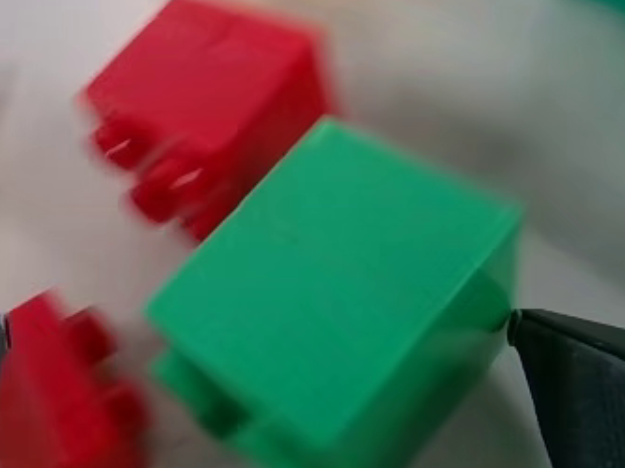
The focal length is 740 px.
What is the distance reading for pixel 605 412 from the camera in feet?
0.26

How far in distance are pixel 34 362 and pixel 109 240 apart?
33mm

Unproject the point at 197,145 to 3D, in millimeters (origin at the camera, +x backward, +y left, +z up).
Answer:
(-110, 17, 13)

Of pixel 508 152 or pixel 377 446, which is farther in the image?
pixel 508 152

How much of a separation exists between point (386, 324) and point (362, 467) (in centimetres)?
1.8

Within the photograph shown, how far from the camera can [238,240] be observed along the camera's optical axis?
0.10 metres

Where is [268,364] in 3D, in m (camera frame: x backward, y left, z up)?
(-0.085, 0.005, -0.015)

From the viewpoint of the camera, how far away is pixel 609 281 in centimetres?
11.2

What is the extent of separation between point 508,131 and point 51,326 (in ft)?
0.26

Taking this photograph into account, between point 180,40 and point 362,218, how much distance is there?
0.05 meters

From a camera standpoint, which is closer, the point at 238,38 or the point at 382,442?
the point at 382,442

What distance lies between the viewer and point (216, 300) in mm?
91

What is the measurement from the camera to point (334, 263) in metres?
0.09

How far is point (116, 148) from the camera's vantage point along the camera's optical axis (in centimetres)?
12.3

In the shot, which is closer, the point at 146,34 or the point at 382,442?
the point at 382,442

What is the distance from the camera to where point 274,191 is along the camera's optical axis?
100mm

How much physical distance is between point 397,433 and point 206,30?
0.234 feet

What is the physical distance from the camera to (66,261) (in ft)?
0.43

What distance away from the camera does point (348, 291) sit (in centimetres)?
8.9

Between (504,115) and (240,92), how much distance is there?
0.05 meters

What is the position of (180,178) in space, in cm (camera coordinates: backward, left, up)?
(-11.4, 2.1, 0.9)
